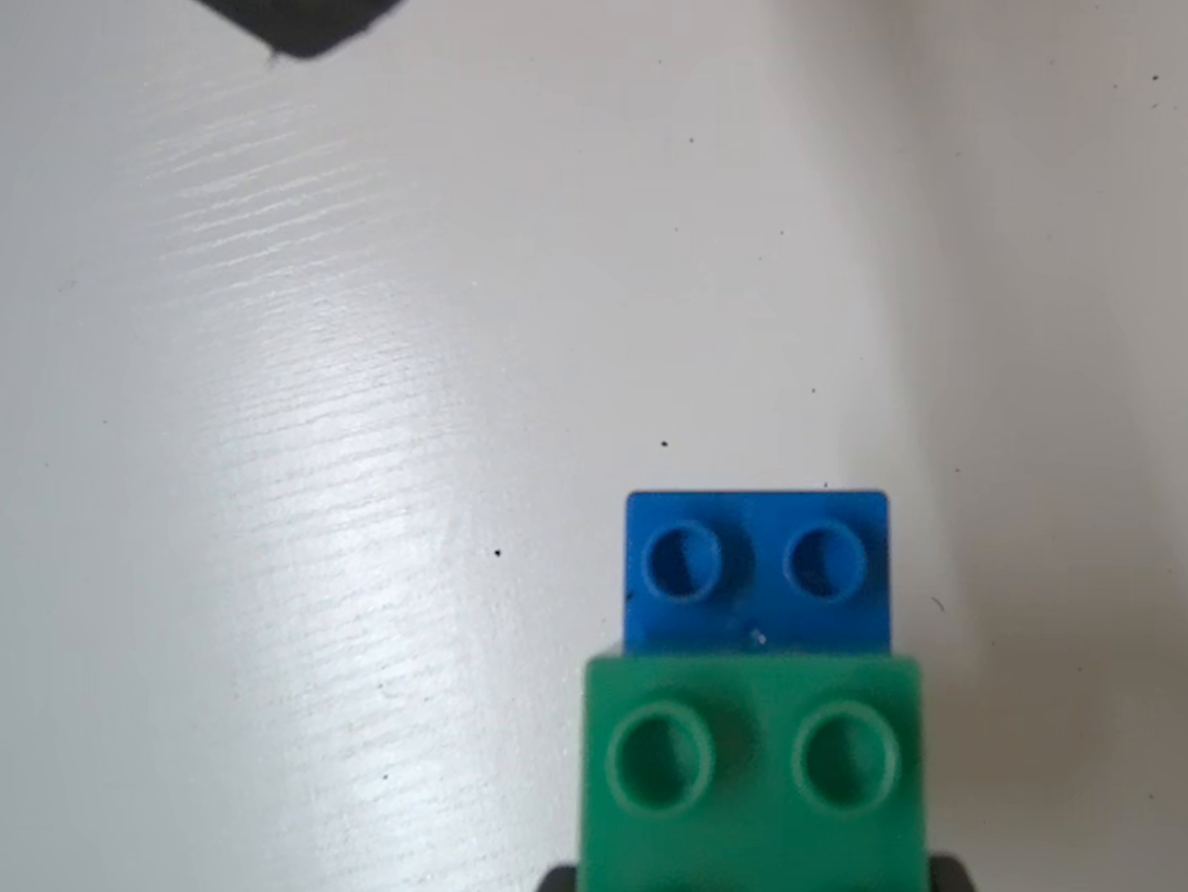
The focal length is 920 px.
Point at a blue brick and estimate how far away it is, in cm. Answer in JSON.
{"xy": [748, 571], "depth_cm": 9.4}
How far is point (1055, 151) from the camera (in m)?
0.210
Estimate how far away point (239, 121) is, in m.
0.224
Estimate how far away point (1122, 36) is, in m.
0.212
